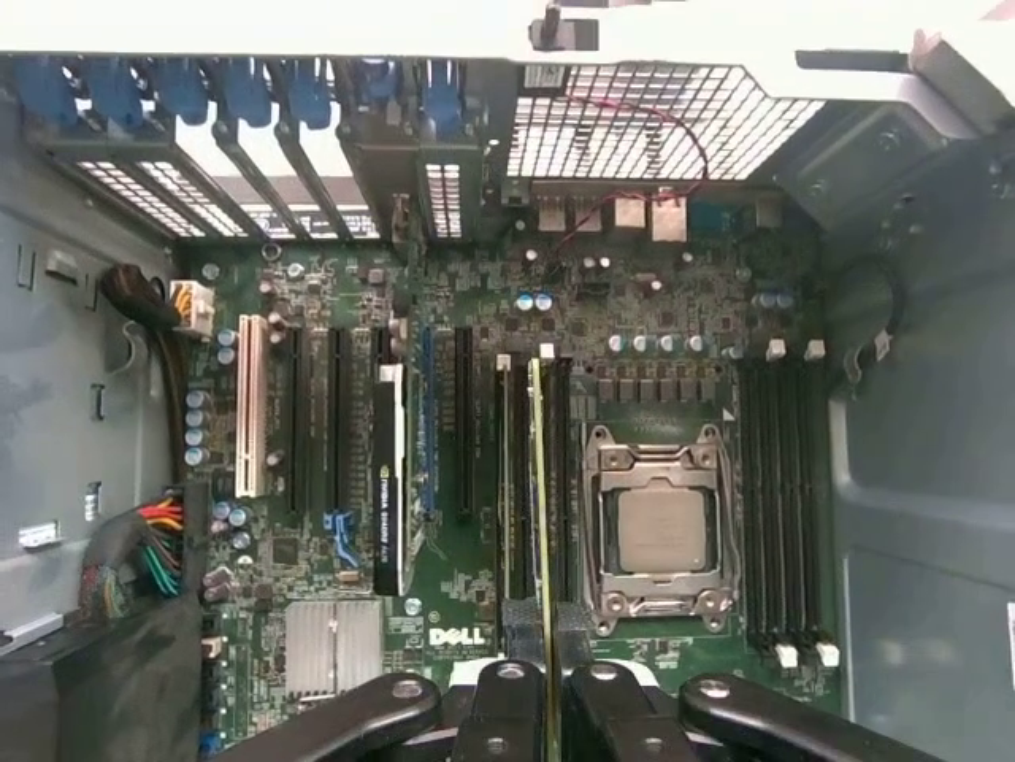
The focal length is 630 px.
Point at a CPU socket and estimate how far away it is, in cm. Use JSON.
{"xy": [660, 556], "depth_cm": 30.5}
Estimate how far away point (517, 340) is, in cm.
31.5
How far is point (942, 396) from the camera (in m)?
0.25
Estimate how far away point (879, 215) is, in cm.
25.7
